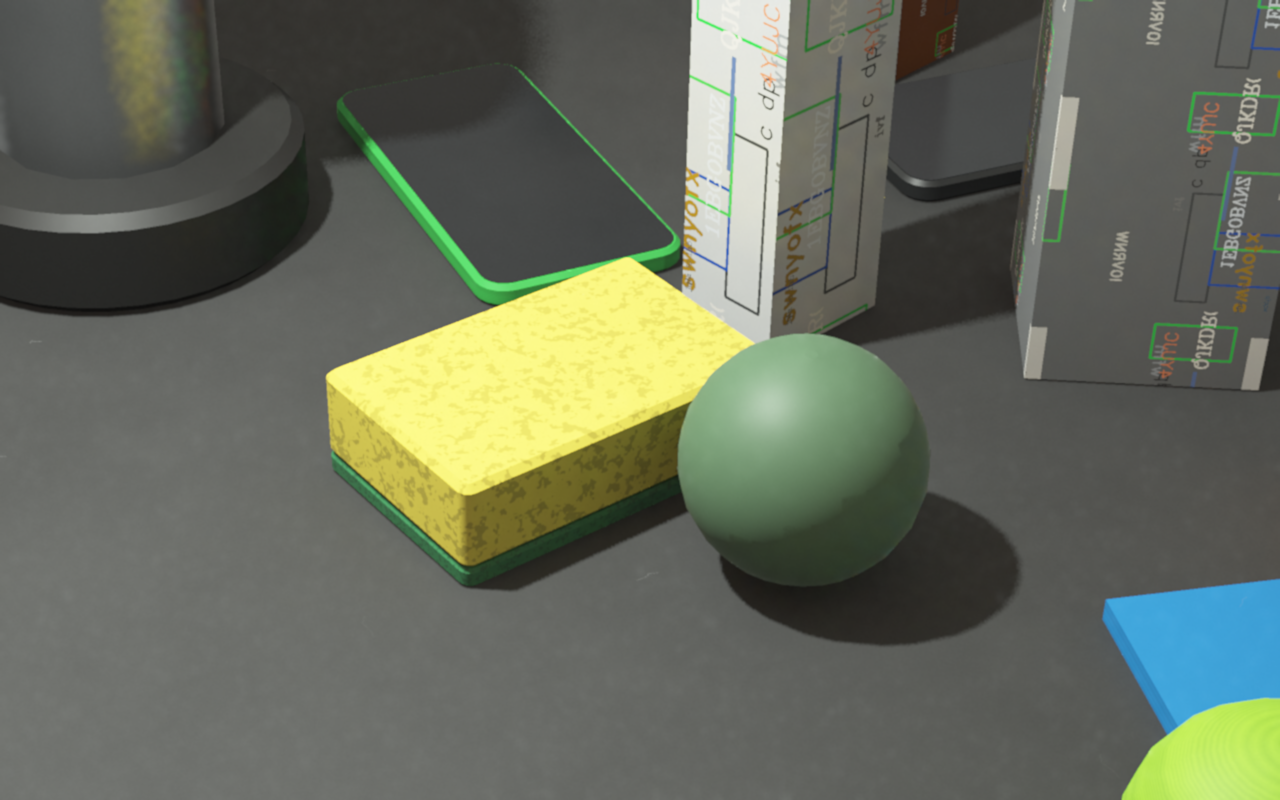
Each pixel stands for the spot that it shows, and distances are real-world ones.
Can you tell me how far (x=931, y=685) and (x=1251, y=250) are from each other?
0.585 ft

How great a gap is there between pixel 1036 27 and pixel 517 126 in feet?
0.735

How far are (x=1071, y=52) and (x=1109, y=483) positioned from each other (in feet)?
0.403

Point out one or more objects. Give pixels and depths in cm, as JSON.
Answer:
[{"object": "ball", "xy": [804, 460], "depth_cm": 59.9}, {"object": "sponge", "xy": [528, 417], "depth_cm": 64.6}]

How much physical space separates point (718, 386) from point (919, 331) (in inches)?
5.79

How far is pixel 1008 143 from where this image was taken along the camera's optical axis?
83.4 centimetres

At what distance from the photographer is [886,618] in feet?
2.072

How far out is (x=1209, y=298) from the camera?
2.316 ft

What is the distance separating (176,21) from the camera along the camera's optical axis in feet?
2.400

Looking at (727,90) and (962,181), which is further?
(962,181)

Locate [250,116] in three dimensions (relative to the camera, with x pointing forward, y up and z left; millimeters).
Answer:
(782, 93, 128)

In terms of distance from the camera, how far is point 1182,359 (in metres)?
0.719

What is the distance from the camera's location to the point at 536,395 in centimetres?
65.5

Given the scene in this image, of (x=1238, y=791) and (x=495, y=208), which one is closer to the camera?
(x=1238, y=791)

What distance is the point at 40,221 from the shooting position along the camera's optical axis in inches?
28.65

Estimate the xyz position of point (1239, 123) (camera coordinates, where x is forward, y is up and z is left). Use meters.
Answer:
(0.673, 0.078, -0.169)

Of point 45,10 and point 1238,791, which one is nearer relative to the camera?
point 1238,791

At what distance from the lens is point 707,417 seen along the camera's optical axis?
61.5 cm
